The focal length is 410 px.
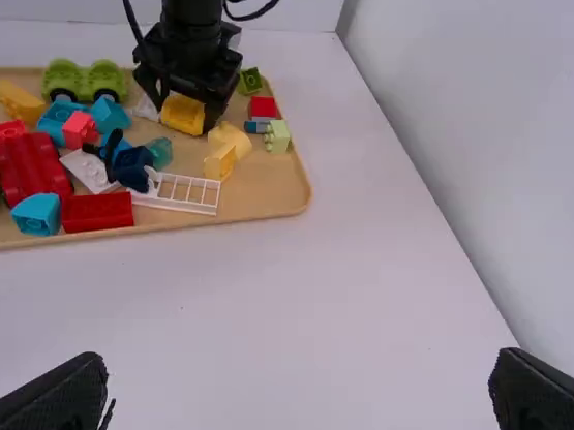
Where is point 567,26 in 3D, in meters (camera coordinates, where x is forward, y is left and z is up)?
(0.387, -0.273, 0.184)

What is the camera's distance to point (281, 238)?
0.460m

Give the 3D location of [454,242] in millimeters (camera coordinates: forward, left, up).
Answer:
(512, -215, -35)

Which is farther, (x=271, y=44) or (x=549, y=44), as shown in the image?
(x=271, y=44)

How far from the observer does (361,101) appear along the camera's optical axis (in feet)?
2.138

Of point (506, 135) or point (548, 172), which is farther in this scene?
point (506, 135)

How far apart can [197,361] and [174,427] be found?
2.19 inches

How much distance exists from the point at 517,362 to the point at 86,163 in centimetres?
45.7

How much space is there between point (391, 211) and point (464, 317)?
15.6cm

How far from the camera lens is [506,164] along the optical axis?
18.38 inches

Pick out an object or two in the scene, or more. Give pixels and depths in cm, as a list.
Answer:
- pale green block [278, 136]: 51.1 cm
- small red block [264, 108]: 54.9 cm
- red brick [97, 213]: 40.0 cm
- white lattice [197, 193]: 46.4 cm
- blue blocks [108, 115]: 47.6 cm

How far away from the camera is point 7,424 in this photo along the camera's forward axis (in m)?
0.065

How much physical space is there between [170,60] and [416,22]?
0.369 m

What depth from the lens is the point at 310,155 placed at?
55.0 cm

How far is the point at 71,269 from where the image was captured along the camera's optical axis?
1.273ft

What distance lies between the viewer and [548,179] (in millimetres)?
418

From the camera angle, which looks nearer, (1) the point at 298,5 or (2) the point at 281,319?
(2) the point at 281,319

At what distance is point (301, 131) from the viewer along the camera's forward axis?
57.5cm
